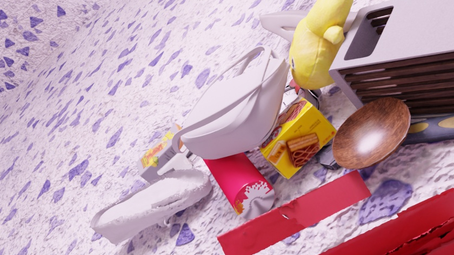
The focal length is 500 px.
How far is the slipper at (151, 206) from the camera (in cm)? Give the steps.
Opposite edges: (100, 235), (207, 175)
Actual size across the line of sight ≈ 22.9 cm
Size in the image = √((207 - 100)² + (235 - 175)²) = 123 px
Depth = focal length × actual size / size in the image = 500 × 22.9 / 123 = 93.1 cm
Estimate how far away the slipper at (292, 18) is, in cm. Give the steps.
Opposite edges: (259, 19), (355, 19)
Actual size across the line of sight ≈ 17.6 cm
Size in the image = 355 - 259 = 96 px
Depth = focal length × actual size / size in the image = 500 × 17.6 / 96 = 91.7 cm
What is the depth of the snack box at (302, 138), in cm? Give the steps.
Opposite edges: (268, 161), (321, 112)
Actual size across the line of sight ≈ 11.2 cm
Size in the image = √((321 - 268)² + (161 - 112)²) = 72 px
Depth = focal length × actual size / size in the image = 500 × 11.2 / 72 = 77.8 cm
